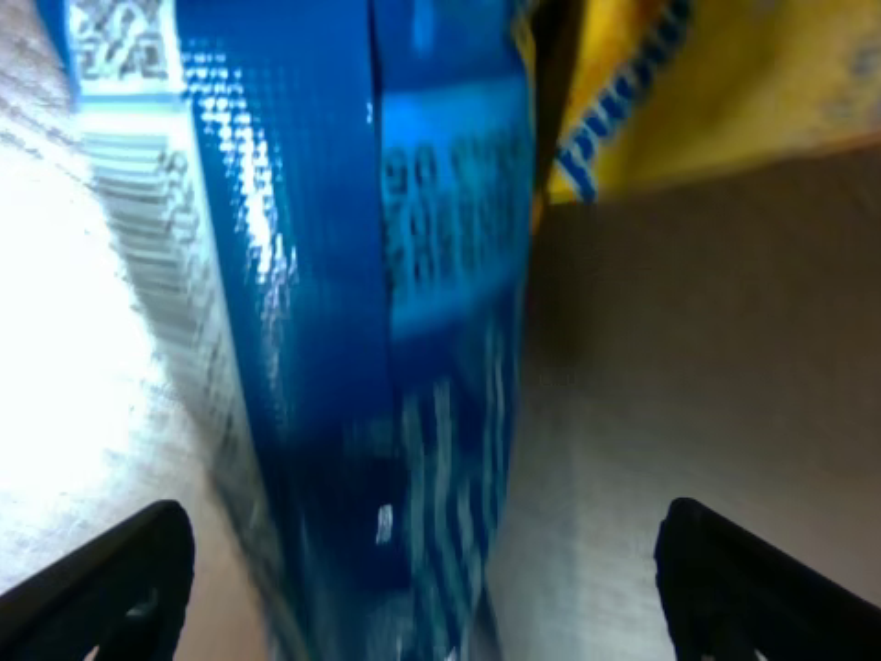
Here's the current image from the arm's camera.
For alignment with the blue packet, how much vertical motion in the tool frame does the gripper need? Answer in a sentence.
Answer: Jog 6.7 cm up.
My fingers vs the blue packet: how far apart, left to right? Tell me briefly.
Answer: Best guess: 0.7 cm to the left.
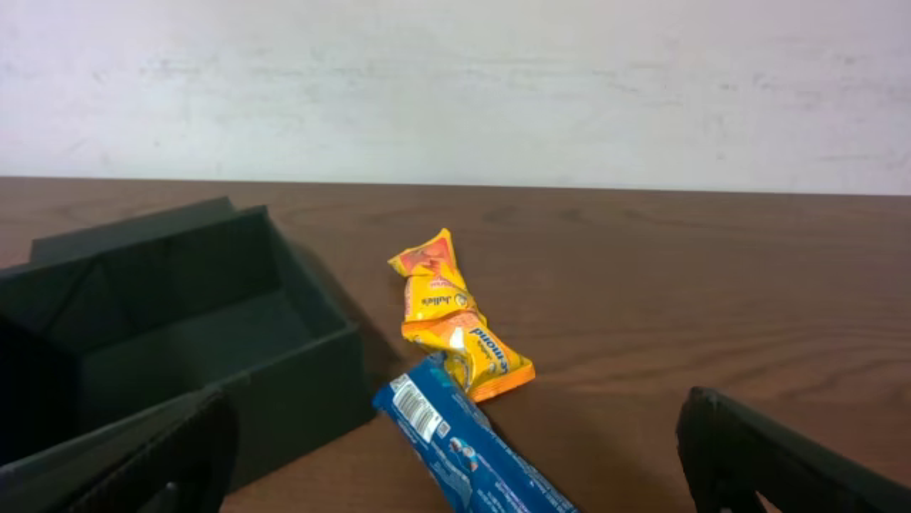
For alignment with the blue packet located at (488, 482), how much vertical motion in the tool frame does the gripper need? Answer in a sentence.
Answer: Jog 11.7 cm down.
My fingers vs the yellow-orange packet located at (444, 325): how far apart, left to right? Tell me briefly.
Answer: Best guess: 0.6 cm to the left.
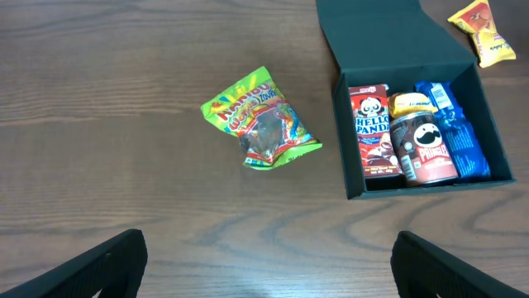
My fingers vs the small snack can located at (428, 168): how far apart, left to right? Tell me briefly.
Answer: Best guess: 22.1 cm to the right.
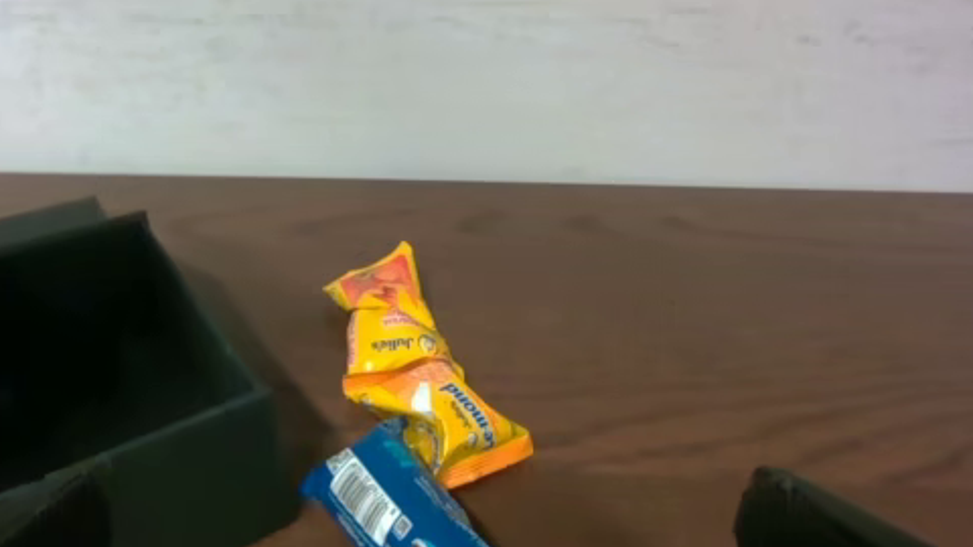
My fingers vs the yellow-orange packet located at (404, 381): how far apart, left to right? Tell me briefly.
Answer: Best guess: 0.6 cm to the left.
